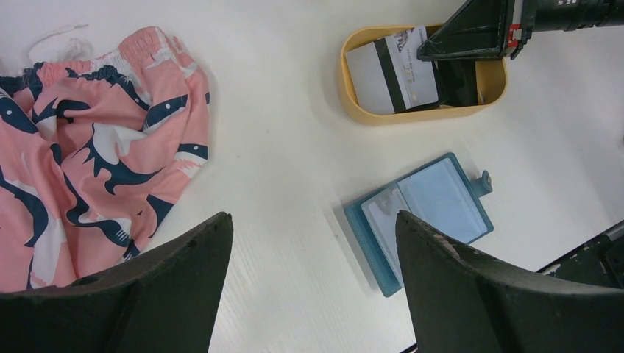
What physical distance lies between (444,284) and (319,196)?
0.266 meters

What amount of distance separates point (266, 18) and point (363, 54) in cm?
12.3

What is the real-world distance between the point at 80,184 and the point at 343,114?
0.262 metres

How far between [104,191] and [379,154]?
0.901 feet

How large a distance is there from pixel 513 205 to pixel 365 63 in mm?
247

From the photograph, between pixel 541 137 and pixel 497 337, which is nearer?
pixel 497 337

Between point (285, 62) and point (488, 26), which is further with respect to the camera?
point (285, 62)

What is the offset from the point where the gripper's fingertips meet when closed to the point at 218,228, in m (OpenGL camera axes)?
(-0.037, -0.001, 0.025)

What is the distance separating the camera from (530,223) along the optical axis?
0.382 metres

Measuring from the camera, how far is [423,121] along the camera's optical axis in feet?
1.248

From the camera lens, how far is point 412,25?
0.357 meters

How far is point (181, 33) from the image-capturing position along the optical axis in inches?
14.07

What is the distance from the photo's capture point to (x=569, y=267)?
38.0 cm

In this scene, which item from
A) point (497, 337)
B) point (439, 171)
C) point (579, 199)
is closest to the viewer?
point (497, 337)

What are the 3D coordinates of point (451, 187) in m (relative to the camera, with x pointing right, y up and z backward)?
(0.154, -0.012, -0.364)

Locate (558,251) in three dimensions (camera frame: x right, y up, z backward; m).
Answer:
(0.293, -0.089, -0.382)

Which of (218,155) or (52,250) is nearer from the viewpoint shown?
(52,250)

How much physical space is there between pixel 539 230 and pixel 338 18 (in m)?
0.355

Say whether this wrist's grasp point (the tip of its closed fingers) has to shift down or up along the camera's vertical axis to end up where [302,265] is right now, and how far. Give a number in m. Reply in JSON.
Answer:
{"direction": "down", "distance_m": 0.076}

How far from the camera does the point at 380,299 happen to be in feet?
1.141

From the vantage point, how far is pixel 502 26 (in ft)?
0.956

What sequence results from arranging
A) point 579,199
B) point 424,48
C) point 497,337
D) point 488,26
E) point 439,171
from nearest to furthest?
point 497,337 < point 488,26 < point 424,48 < point 439,171 < point 579,199

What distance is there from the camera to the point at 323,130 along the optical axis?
14.33 inches

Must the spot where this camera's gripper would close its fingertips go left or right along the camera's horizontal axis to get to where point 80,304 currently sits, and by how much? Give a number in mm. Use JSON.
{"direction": "left", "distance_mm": 38}

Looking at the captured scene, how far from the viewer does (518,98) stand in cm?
40.1

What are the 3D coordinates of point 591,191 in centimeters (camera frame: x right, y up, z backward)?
(34.8, -1.8, -39.8)

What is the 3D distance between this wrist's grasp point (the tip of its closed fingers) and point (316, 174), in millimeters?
208
